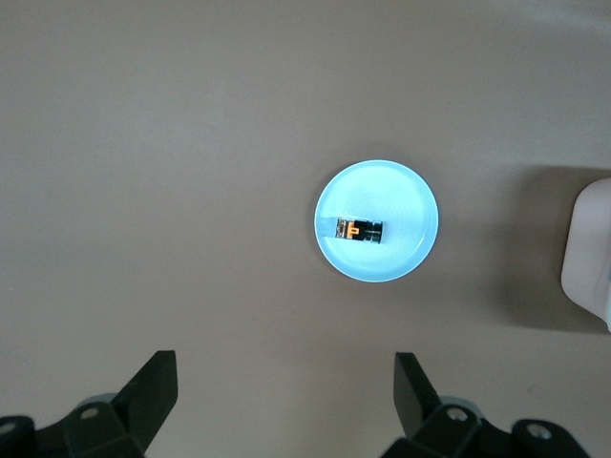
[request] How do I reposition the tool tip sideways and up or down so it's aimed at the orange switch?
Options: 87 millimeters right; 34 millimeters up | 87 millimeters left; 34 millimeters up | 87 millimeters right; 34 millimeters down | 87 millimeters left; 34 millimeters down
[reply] 87 millimeters right; 34 millimeters up
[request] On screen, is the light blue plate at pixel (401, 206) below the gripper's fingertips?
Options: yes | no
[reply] no
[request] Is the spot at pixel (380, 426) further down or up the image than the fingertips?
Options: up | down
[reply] down
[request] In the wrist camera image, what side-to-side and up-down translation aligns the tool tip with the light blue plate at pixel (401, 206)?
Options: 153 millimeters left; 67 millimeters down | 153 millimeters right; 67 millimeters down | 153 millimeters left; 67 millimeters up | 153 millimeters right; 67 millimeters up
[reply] 153 millimeters right; 67 millimeters up
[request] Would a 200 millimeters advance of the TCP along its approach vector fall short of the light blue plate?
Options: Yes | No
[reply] Yes
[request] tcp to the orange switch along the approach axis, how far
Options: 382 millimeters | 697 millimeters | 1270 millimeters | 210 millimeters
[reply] 382 millimeters
